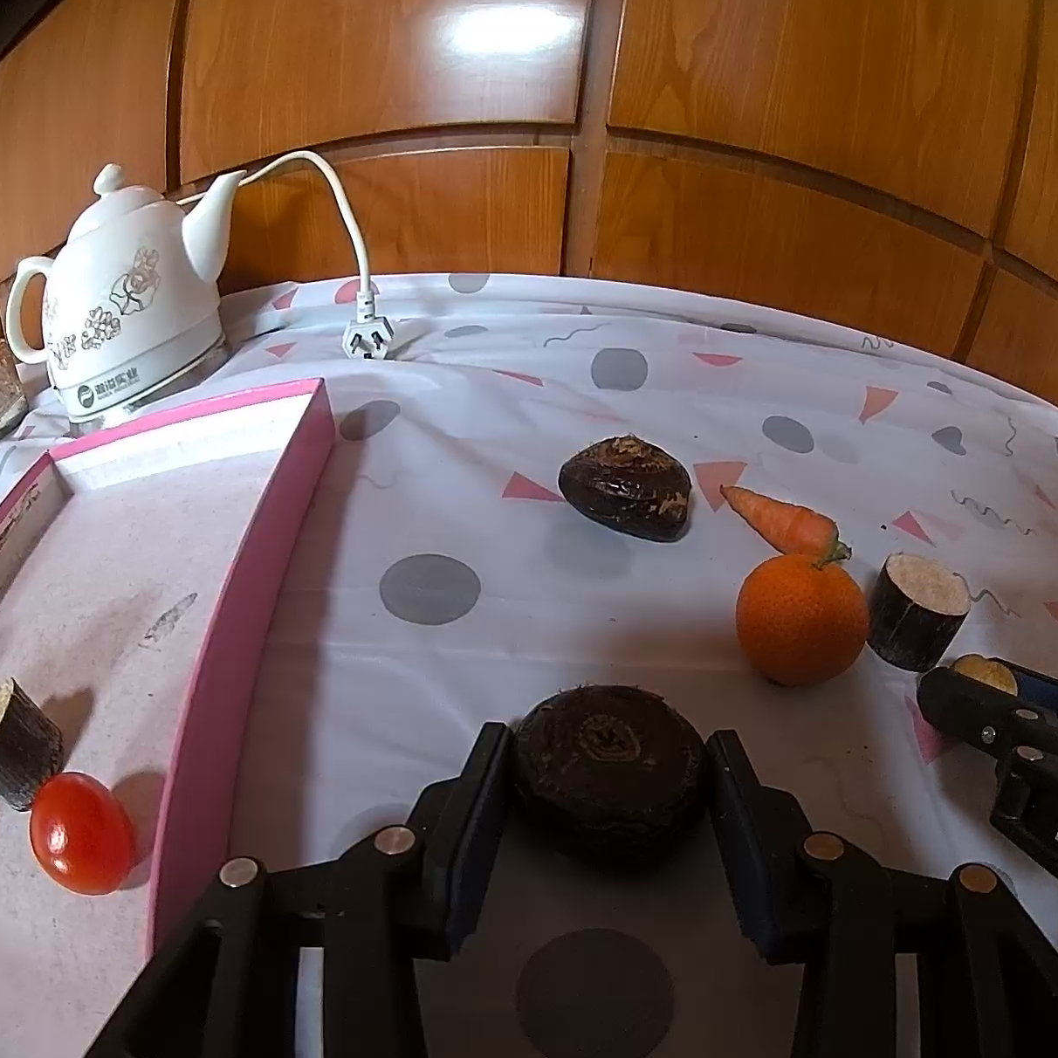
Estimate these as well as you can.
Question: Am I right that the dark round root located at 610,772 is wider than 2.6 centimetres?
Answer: yes

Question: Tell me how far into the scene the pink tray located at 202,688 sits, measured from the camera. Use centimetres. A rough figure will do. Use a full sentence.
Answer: The z-distance from the camera to the pink tray located at 202,688 is 9 centimetres.

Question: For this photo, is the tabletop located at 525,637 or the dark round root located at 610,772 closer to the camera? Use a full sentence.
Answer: Of the tabletop located at 525,637 and the dark round root located at 610,772, the camera is closer to the dark round root.

